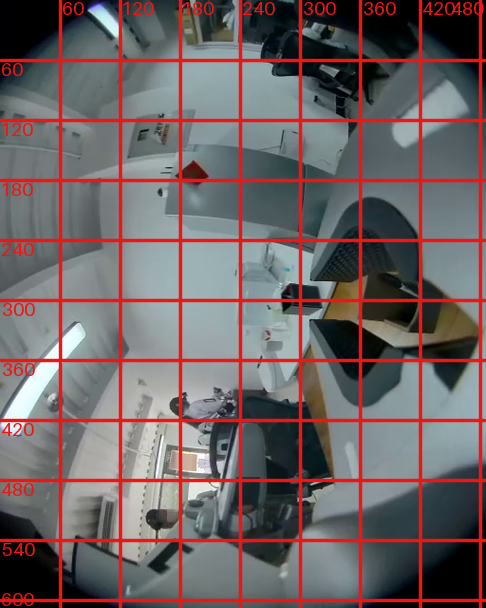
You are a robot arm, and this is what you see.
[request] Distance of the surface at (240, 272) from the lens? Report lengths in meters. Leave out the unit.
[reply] 0.90
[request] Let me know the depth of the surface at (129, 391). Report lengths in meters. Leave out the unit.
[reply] 2.17
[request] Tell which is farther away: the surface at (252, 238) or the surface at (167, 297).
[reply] surface at (167, 297)
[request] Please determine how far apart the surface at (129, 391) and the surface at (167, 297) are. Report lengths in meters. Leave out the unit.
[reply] 2.40
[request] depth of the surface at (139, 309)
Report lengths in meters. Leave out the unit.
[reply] 1.66
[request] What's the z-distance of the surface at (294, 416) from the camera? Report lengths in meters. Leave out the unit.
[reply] 0.59
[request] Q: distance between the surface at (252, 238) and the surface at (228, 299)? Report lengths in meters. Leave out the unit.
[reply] 0.73
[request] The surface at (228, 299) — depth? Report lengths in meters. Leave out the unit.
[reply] 1.67
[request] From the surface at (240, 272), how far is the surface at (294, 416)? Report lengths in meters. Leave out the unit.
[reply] 0.88
